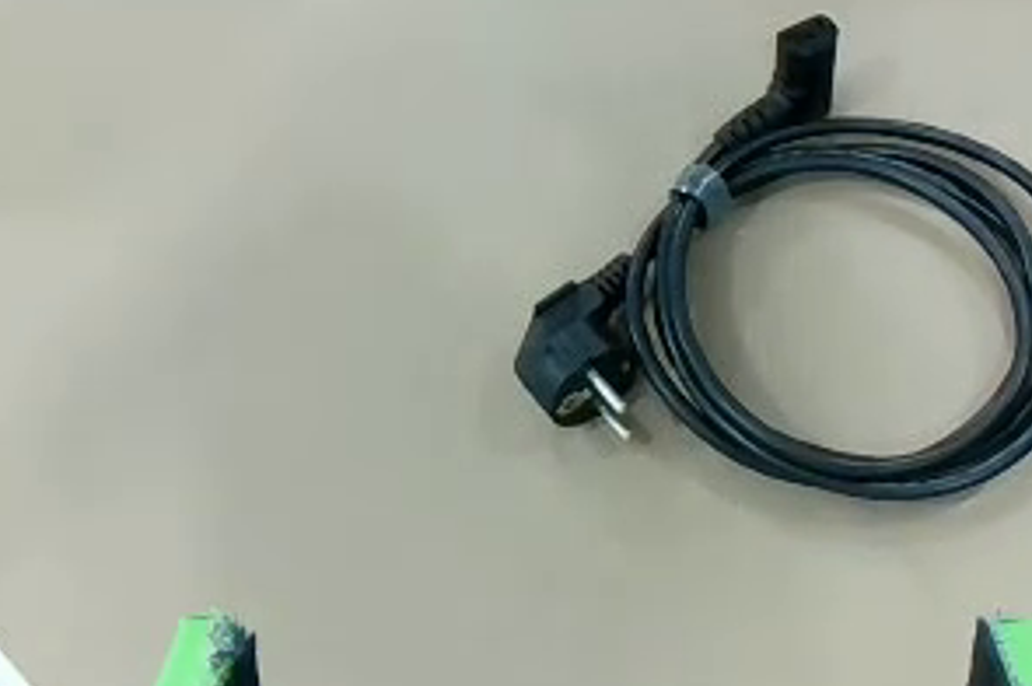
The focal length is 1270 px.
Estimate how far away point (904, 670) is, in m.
0.38
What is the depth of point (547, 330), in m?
0.43
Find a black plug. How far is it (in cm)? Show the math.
Location: (575, 358)
Edge pixels: (519, 348), (631, 348)
Span in pixels = 631 − 519 = 112 px
Physical span ≈ 3.8 cm
Depth = focal length × physical span / span in pixels = 1270 × 3.8 / 112 = 43.1 cm
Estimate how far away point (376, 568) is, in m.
0.44
